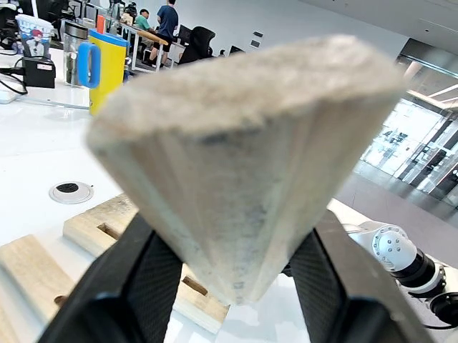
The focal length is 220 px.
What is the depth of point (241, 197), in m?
0.050
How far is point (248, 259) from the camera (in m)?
0.070
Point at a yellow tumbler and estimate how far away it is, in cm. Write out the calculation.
Pixel: (105, 48)
Endpoints: (77, 69), (123, 76)
Apparent span = √((123 − 77)² + (76 − 69)²) = 47 px
Real span ≈ 11.1 cm
Distance = focal length × real span / apparent span = 220 × 11.1 / 47 = 52.0 cm
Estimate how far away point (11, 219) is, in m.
0.283
